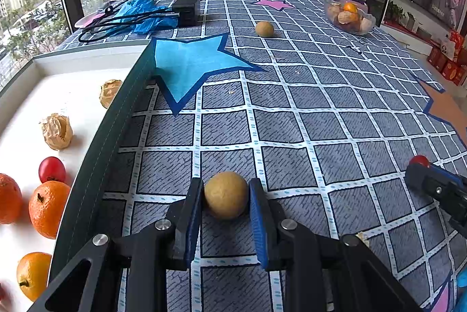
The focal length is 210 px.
Suppose both were swapped for identical balls at the same spots. Which ball would appear larger, the tan round fruit near <225, 191> or the round tan-brown fruit near <264, 28>?
=> the tan round fruit
Does a tool sliding straight from the round tan-brown fruit near <264, 28> to the black power adapter move toward the image's left edge?
=> yes
With two side-by-side cameras at this spot, which would have the bigger pixel offset between views: the black power adapter or the tan round fruit near <225, 191>?
=> the tan round fruit
Starting at the round tan-brown fruit near <264, 28> in the picture, which direction, right or left, leads horizontally to the black power adapter?
=> left
